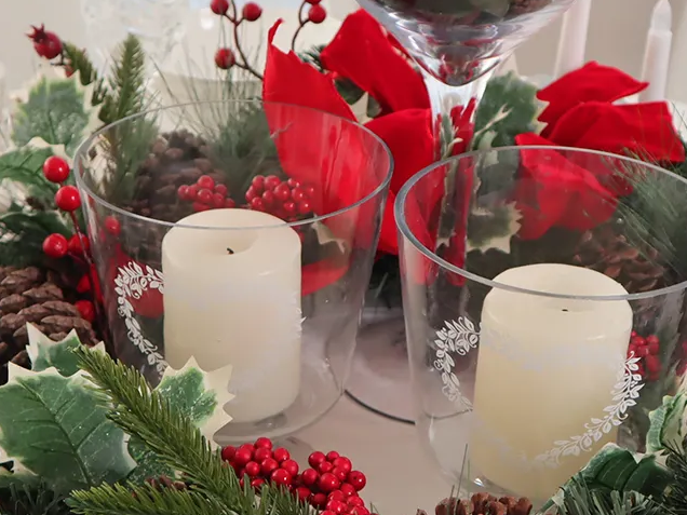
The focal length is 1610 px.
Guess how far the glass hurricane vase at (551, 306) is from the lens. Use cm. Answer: 65.7 centimeters
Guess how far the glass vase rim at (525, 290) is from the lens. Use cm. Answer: 63.7 centimeters
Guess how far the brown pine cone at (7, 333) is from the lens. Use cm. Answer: 73.3 centimeters
